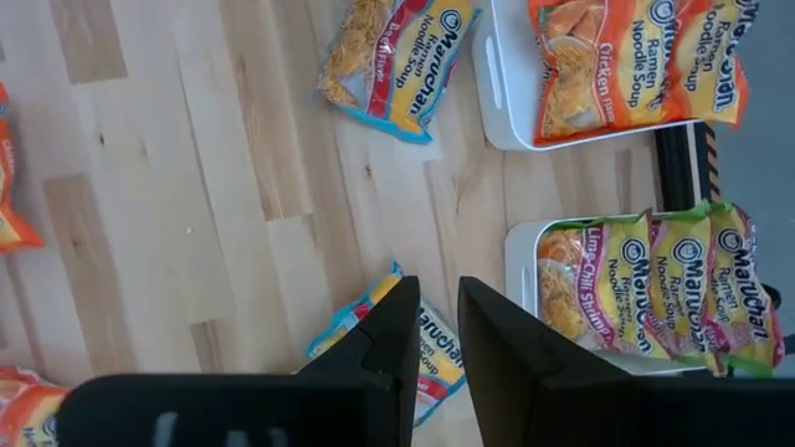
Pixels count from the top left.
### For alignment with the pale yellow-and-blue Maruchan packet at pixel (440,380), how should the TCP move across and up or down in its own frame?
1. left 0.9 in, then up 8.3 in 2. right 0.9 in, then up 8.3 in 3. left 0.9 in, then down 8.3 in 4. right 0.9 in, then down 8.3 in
4

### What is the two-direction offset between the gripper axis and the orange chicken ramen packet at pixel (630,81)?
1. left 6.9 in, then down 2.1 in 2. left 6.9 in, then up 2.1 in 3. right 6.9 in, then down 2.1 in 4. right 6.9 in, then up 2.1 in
4

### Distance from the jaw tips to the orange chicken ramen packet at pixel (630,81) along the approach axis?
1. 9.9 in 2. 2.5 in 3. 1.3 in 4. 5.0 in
1

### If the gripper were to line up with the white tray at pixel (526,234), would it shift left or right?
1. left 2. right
2

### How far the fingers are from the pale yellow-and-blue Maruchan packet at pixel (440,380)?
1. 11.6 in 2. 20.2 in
1

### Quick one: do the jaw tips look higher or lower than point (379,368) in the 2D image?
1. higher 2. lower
1

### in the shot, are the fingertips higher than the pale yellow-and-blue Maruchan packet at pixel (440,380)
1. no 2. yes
2

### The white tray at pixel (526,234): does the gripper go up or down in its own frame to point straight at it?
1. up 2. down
2

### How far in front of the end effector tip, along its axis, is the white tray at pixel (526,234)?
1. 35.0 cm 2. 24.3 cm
2

